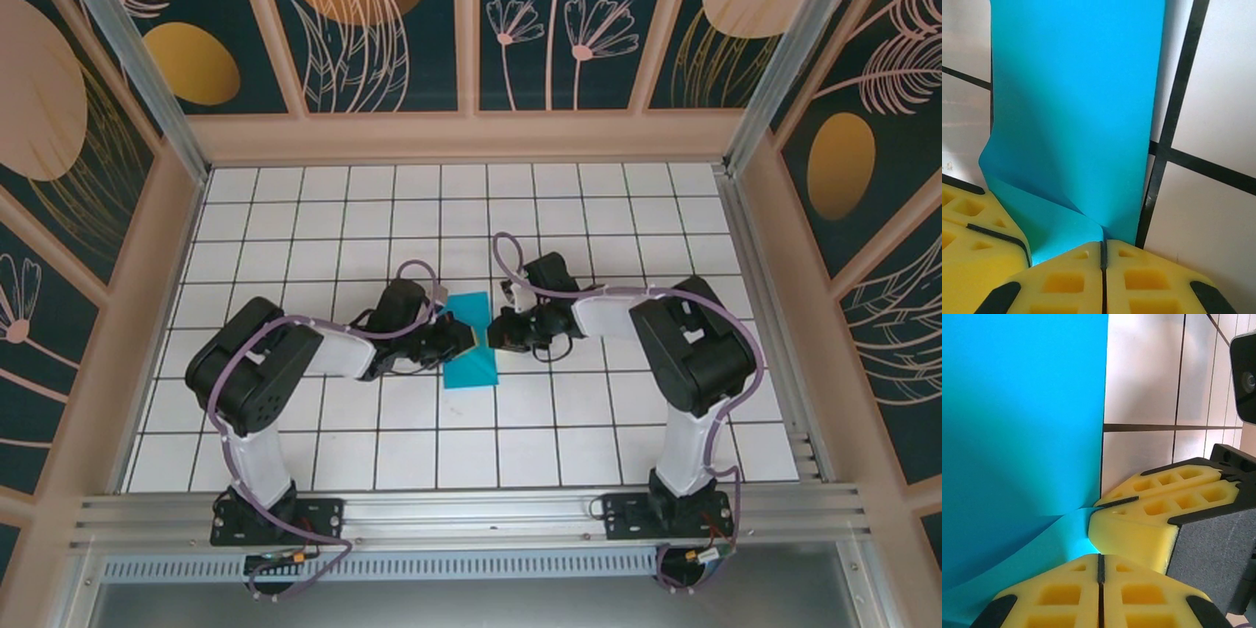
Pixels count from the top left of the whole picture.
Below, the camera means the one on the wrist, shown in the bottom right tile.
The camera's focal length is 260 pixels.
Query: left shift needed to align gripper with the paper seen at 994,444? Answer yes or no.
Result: Yes
